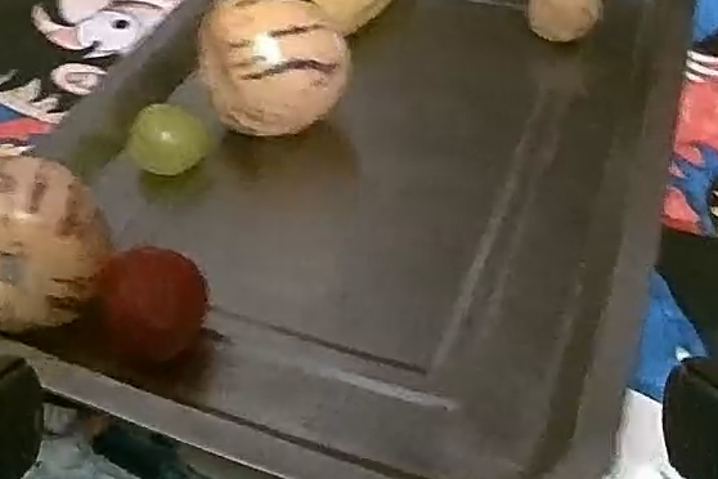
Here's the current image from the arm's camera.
1. Planning a pinch grasp: is the small dark red round fruit at (151,294) narrower than the 5 cm finger gap? Reply YES or NO.
YES
2. Can you see whether the metal tray at (430,271) or the small dark red round fruit at (151,294) is farther from the camera?
Probably the metal tray.
3. What is the direct line distance between the little round brown fruit at (559,9) and the metal tray at (430,271)?
I get 13.4 cm.
4. From this vantage point, how far off is the little round brown fruit at (559,9)?
37.1 cm or so.
